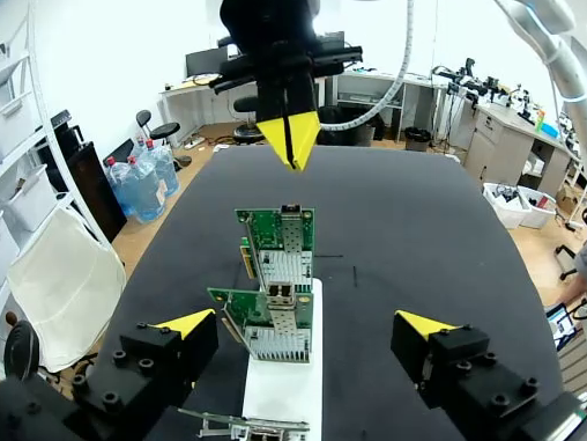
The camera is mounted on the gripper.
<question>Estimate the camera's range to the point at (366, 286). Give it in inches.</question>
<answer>The point at (366, 286) sits about 12 inches away.</answer>
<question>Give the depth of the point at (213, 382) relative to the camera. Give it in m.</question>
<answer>I'd say 0.21 metres.</answer>
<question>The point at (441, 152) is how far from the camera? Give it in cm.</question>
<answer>It's 215 centimetres away.</answer>
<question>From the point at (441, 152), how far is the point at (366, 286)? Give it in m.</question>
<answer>Somewhere around 2.50 metres.</answer>
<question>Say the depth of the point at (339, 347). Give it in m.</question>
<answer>0.24 metres from the camera.</answer>
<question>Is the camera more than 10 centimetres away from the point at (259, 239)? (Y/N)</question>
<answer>Y.</answer>
